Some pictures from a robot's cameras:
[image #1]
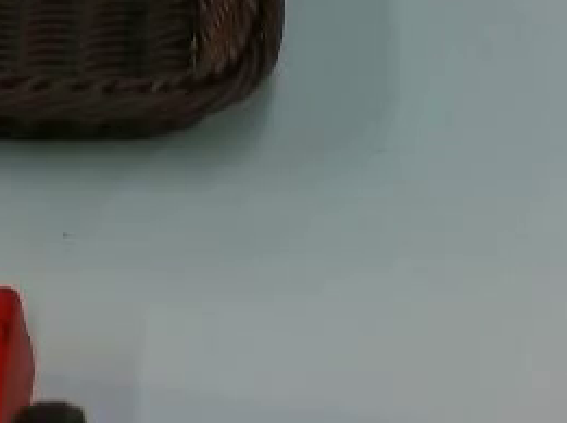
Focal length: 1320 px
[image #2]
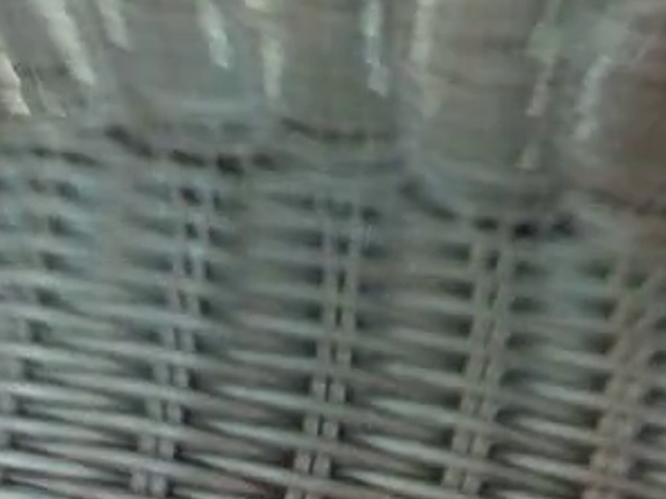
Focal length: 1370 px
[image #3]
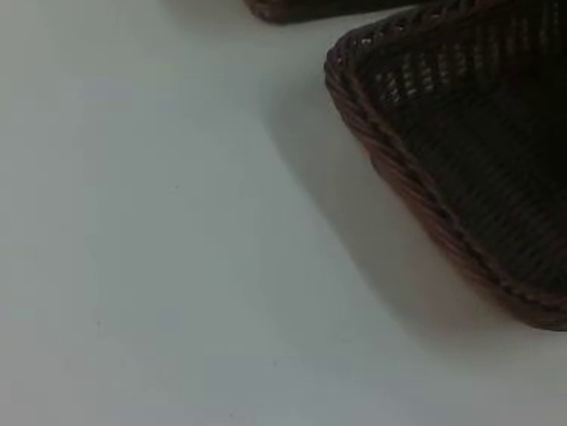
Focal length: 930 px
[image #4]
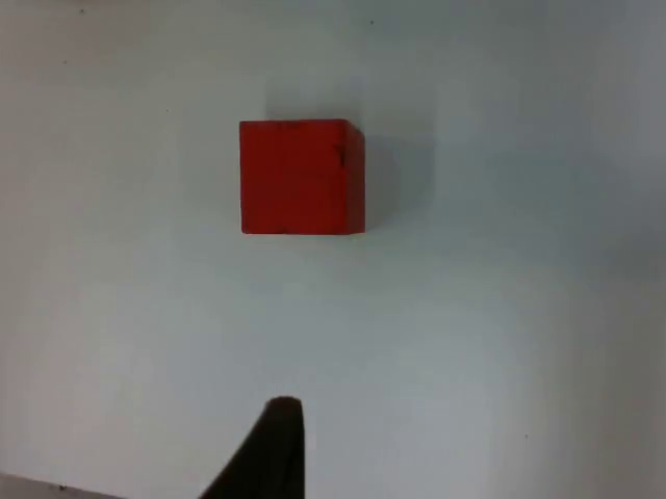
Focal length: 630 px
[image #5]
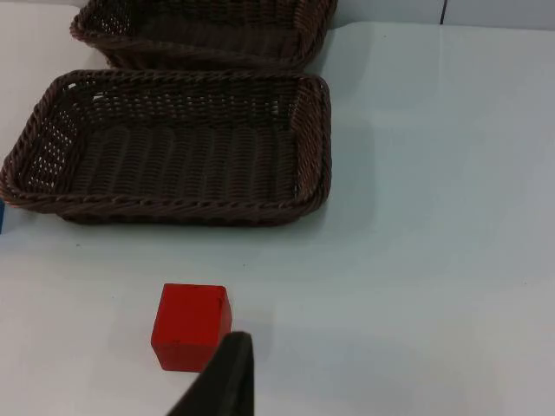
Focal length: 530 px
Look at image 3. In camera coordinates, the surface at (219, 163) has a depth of 20 inches.
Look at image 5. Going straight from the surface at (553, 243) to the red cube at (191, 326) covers 13 inches.
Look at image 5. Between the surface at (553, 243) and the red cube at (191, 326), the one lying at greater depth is the surface at (553, 243).
